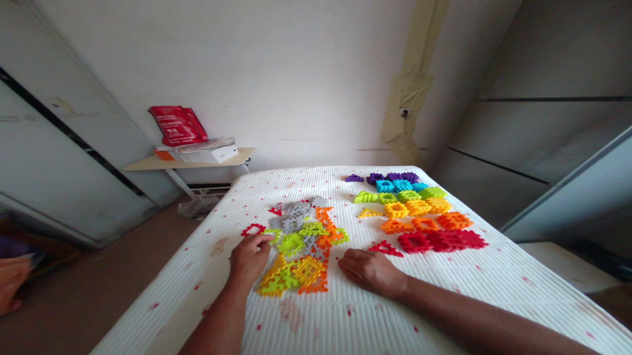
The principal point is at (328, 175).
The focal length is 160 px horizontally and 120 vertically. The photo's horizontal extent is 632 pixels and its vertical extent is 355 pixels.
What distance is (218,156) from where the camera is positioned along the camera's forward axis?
1076mm

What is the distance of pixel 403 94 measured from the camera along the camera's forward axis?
1084 millimetres

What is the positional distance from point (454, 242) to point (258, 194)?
0.600m

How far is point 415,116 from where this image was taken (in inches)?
47.17

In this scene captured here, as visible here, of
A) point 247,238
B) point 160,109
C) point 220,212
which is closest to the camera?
point 247,238

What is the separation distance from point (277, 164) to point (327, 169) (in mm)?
996

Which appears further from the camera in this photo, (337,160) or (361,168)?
(337,160)

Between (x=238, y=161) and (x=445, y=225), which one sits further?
(x=238, y=161)

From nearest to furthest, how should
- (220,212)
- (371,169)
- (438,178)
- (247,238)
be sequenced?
(247,238) → (220,212) → (371,169) → (438,178)

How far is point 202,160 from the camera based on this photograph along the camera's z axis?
1.081 meters

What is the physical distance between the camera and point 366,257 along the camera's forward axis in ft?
0.966

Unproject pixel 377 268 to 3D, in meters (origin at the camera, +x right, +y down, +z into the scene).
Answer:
(0.087, 0.219, 0.275)

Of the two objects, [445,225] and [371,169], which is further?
[371,169]

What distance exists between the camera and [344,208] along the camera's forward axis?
0.505m

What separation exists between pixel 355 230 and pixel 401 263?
131 millimetres

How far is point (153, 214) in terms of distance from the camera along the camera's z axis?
55.45 inches

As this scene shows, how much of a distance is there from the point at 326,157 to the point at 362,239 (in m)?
1.215

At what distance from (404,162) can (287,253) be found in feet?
4.650

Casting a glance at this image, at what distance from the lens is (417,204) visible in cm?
44.7

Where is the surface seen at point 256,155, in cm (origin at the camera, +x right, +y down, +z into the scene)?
(-66.0, -23.7, 142.3)

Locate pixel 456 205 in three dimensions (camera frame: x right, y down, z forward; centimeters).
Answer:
(40.8, 12.8, 49.3)

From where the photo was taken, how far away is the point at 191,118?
1167 mm

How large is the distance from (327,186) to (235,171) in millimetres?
1249
